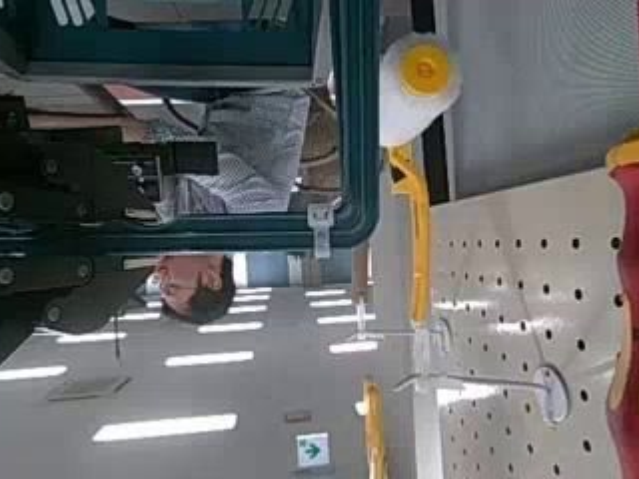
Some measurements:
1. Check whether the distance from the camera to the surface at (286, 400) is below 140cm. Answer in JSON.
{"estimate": false}
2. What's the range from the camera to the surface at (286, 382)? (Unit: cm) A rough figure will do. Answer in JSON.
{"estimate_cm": 345}
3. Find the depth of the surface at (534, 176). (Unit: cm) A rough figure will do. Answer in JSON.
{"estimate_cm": 33}
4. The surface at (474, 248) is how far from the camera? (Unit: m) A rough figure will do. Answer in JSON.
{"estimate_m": 0.36}
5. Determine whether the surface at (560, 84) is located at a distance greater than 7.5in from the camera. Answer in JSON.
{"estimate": true}
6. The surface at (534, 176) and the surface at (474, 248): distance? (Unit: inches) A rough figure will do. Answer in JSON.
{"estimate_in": 3}
